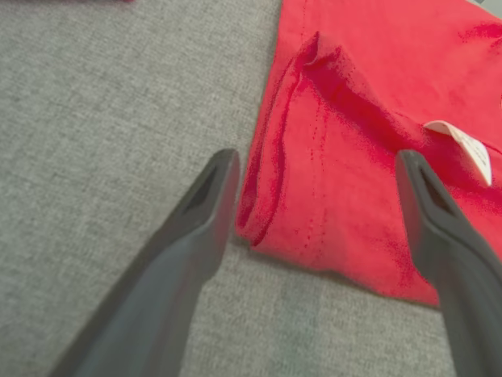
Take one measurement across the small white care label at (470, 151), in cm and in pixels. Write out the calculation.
Physical span ≈ 3.1 cm
Edge pixels: (437, 120), (491, 171)
Span in the image = √((491 − 437)² + (171 − 120)²) = 74 px
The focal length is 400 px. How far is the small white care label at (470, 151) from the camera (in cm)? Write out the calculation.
Depth = focal length × physical span / span in the image = 400 × 3.1 / 74 = 16.8 cm
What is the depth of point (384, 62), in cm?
19.7
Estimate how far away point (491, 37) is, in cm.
27.4
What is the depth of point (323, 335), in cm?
11.8
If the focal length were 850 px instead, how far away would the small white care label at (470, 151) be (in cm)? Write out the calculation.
Depth = focal length × physical span / span in the image = 850 × 3.1 / 74 = 35.6 cm
